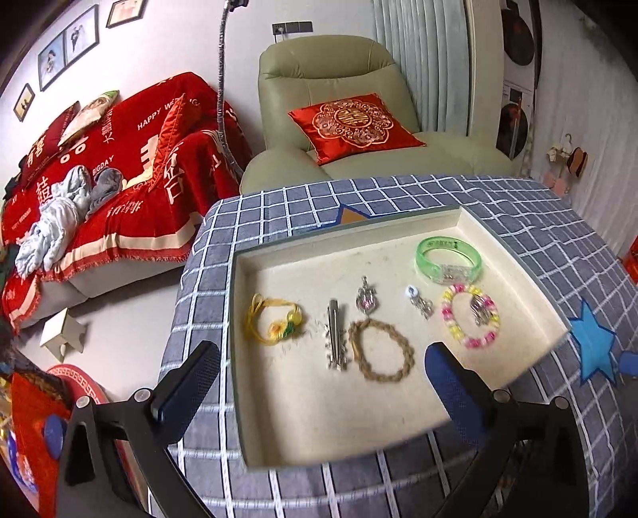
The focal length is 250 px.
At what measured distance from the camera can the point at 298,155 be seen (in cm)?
75.3

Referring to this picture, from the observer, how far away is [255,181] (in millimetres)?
610

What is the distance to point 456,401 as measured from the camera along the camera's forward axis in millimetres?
71

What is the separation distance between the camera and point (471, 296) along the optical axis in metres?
0.213

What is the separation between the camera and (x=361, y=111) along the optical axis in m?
0.811

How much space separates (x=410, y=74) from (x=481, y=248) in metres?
1.312

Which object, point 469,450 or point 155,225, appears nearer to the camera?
point 469,450

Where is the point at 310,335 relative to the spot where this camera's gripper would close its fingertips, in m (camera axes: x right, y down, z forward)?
(-0.010, 0.019, 0.077)

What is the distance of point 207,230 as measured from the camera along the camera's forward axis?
34.3 centimetres

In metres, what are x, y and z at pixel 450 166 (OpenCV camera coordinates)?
(0.409, -0.339, 0.656)

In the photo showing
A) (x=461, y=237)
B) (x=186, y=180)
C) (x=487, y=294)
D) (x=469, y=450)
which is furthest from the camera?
(x=186, y=180)

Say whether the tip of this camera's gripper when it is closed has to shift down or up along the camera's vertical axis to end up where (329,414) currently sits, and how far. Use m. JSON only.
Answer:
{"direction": "down", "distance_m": 0.069}

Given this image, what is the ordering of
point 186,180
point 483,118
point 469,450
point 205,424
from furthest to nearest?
point 483,118 → point 186,180 → point 205,424 → point 469,450

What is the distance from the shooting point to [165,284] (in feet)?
3.493

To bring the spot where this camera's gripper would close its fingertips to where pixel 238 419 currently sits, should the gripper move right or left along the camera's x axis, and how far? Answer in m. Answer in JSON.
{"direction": "left", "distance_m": 0.054}

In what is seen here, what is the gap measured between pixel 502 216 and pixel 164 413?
443 millimetres

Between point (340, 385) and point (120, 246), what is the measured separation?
3.237ft

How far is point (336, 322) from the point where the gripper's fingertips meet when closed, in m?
0.076

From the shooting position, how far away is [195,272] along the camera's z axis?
27.8 cm

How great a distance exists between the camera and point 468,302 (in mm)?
210

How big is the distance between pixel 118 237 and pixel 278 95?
0.910 meters

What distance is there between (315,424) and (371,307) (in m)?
0.112

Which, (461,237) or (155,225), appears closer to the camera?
(461,237)

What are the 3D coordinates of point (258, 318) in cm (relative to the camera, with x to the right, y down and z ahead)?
(-6.0, 4.3, 22.5)

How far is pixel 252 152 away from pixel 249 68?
0.578 m

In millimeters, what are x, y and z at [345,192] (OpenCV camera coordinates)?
(38, -133, 392)
